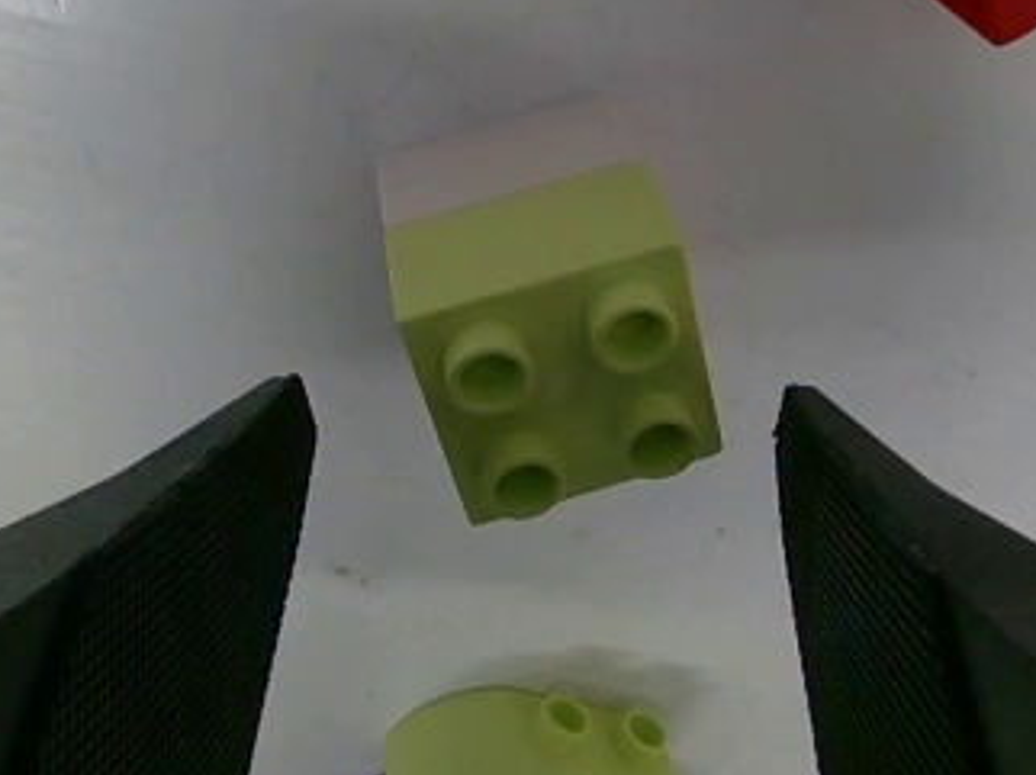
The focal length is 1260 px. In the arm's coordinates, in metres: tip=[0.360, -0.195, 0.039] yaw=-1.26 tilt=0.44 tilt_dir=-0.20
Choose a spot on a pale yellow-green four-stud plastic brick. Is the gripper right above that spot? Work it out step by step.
Pale yellow-green four-stud plastic brick: at (555, 336)
Spot straight below the gripper: (537, 402)
Error right in the picture: about 0.001 m
Error up in the picture: about 0.016 m
Picture right, in the arm's axes = (cos(yaw), sin(yaw)) = (cos(-1.26), sin(-1.26)) = (0.306, -0.952)
Picture up, in the arm's axes = (-sin(yaw), cos(yaw)) = (0.952, 0.306)
Move = error right * picture right + error up * picture up = 0.001 * (0.306, -0.952) + 0.016 * (0.952, 0.306) = (0.016, 0.004) m
Target = tip + move = (0.360, -0.195) + (0.016, 0.004) = (0.376, -0.191) m
Length of the move = sqrt(0.016^2 + 0.004^2) = 0.016 m
Lined up (within 0.02 m)? 0.016 < 0.02, so yes
